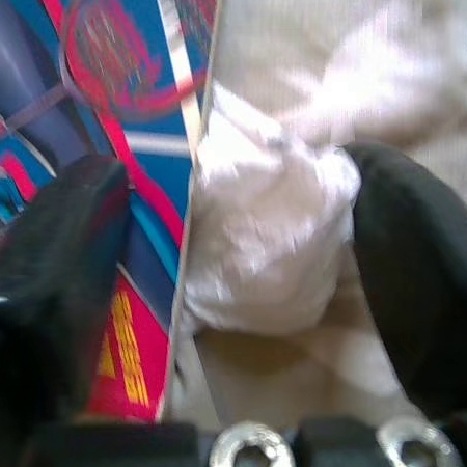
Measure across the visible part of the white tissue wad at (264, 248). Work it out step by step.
Physical size ~ 4.6 cm
Endpoints: (252, 332), (283, 131)
Size in pixels = sqrt((283 - 252)**2 + (332 - 131)**2) = 203 px
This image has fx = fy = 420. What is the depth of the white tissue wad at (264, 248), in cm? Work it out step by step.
Depth = focal length * physical size / size in pixels = 420 * 4.6 / 203 = 9.5 cm
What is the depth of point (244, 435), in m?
0.054
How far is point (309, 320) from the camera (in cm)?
9.5
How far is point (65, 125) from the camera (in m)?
0.096
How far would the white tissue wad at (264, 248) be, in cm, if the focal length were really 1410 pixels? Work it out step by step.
Depth = focal length * physical size / size in pixels = 1410 * 4.6 / 203 = 32.0 cm
